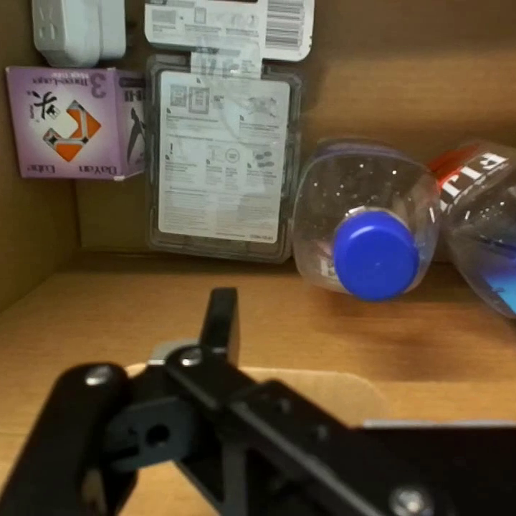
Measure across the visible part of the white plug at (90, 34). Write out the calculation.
Actual size ≈ 5.6 cm
Edges: (33, 34), (125, 34)
Size in the image = 125 - 33 = 92 px
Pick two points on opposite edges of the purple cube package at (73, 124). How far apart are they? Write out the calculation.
Actual size ≈ 5.9 cm
Edges: (73, 178), (75, 70)
Size in the image = sqrt((75 - 73)^2 + (178 - 70)^2) = 108 px
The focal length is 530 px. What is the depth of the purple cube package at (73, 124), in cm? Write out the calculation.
Depth = focal length * actual size / size in the image = 530 * 5.9 / 108 = 29.0 cm
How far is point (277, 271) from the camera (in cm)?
35.1
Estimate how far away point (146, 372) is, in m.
0.120
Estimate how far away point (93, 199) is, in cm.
36.9
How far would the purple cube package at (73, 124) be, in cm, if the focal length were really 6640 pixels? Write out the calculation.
Depth = focal length * actual size / size in the image = 6640 * 5.9 / 108 = 362.7 cm
